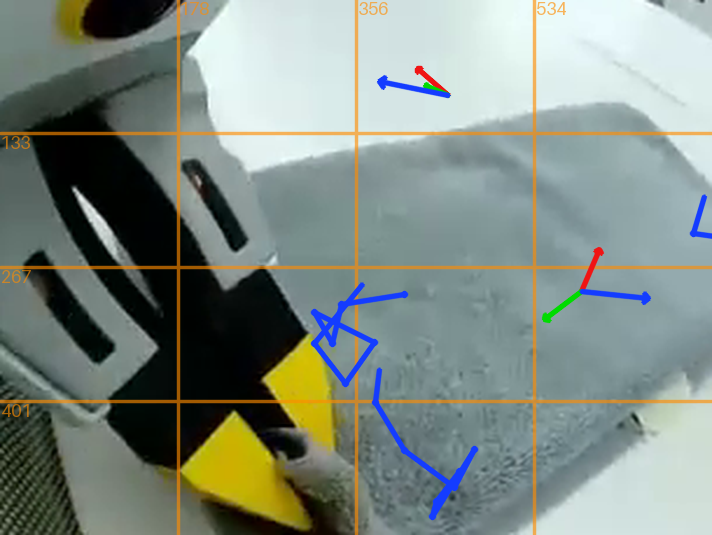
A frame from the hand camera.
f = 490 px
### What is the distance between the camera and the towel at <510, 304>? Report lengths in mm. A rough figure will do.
186 millimetres

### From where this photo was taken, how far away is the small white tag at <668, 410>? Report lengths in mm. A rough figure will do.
172 millimetres

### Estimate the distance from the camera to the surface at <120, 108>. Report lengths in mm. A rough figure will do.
108 millimetres

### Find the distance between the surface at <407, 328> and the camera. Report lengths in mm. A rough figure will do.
177 millimetres

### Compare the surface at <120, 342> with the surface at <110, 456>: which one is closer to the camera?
the surface at <120, 342>

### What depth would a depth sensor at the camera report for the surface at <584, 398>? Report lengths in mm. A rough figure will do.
158 millimetres

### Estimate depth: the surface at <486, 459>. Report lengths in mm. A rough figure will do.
142 millimetres

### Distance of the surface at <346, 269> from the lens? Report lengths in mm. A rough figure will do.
197 millimetres

